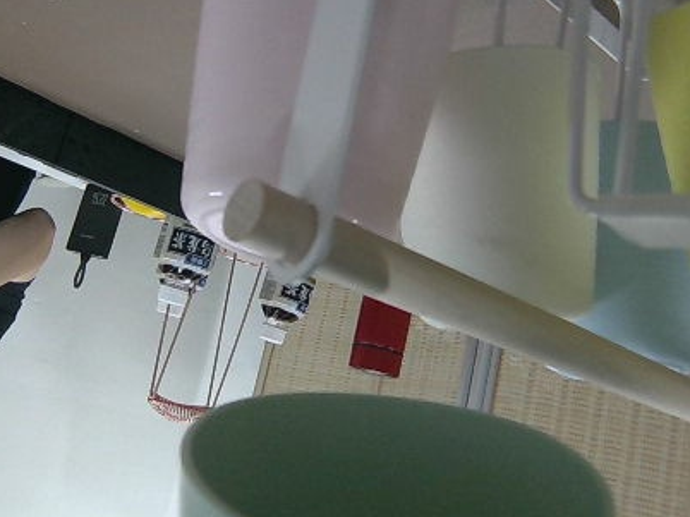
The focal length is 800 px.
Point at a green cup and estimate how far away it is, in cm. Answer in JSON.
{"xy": [330, 502], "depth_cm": 16.5}
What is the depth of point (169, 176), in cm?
73.0
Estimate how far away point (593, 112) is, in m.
0.26
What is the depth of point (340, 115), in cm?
16.1
